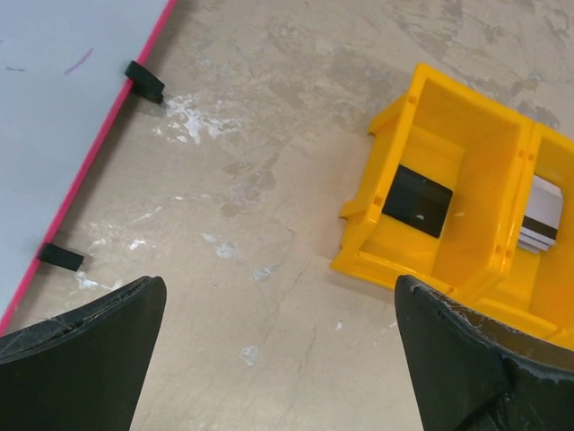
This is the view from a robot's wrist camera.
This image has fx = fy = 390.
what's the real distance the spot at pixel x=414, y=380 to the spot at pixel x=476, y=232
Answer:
0.249 m
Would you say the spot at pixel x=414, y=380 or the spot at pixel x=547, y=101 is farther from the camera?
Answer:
the spot at pixel x=547, y=101
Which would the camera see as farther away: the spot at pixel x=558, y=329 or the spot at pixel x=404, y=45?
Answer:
the spot at pixel x=404, y=45
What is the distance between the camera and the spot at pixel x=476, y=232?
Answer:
0.332 m
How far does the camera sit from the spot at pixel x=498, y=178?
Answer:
0.331 m
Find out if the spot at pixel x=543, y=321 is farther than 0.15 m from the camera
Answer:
yep
